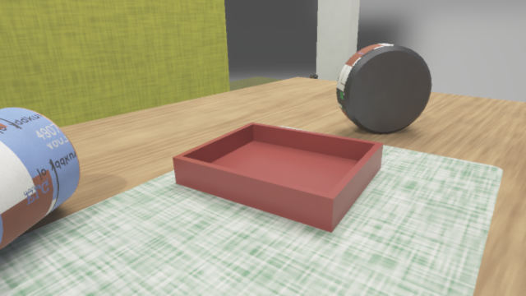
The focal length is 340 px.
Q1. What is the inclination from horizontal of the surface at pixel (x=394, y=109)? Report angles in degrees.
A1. 90

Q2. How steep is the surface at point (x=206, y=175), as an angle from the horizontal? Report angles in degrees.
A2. 90

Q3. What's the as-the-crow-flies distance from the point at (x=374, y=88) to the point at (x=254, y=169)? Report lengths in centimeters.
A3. 14.5

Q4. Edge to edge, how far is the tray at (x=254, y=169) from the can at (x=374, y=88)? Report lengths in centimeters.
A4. 5.9

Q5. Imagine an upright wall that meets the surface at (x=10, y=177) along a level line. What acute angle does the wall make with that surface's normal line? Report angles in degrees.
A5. 72

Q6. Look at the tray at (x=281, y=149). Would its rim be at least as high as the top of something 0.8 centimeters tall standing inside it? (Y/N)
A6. Y

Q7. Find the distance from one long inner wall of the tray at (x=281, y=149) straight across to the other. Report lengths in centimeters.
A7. 8.9

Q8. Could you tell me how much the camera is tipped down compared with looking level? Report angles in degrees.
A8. 21

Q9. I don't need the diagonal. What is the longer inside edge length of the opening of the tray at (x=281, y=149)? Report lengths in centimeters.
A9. 11.1

